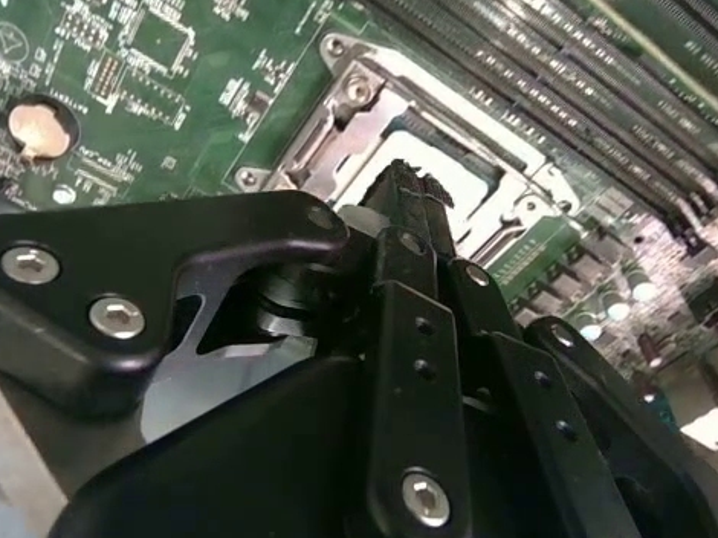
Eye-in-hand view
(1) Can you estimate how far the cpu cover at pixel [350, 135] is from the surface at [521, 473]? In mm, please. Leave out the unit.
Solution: 131
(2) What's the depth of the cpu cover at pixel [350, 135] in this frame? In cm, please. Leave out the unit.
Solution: 18.8
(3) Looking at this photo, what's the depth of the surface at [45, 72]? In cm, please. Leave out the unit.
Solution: 19.0
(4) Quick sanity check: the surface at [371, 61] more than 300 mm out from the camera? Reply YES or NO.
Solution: NO
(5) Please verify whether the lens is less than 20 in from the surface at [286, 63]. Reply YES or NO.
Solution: YES
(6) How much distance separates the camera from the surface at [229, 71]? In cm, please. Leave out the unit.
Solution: 18.6
